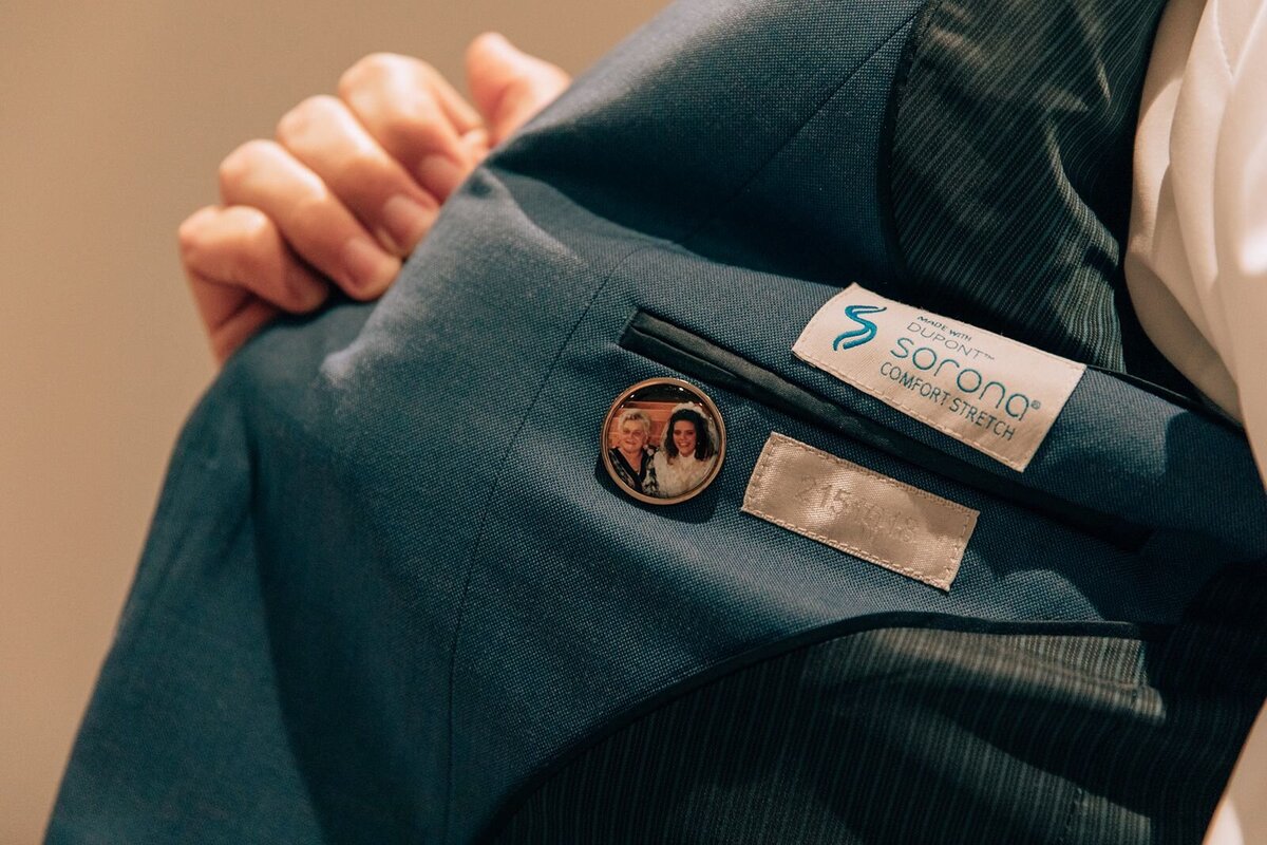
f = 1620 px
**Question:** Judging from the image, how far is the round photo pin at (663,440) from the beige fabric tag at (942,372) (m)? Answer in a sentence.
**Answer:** Measured point to point, the round photo pin at (663,440) and the beige fabric tag at (942,372) are 0.057 meters apart.

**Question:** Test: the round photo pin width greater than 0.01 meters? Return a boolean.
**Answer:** true

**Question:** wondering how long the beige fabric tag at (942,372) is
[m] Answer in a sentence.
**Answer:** At its longest, the beige fabric tag at (942,372) measures roughly 0.051 meters.

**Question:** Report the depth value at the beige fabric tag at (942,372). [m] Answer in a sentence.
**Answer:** The depth of the beige fabric tag at (942,372) is 0.312 meters.

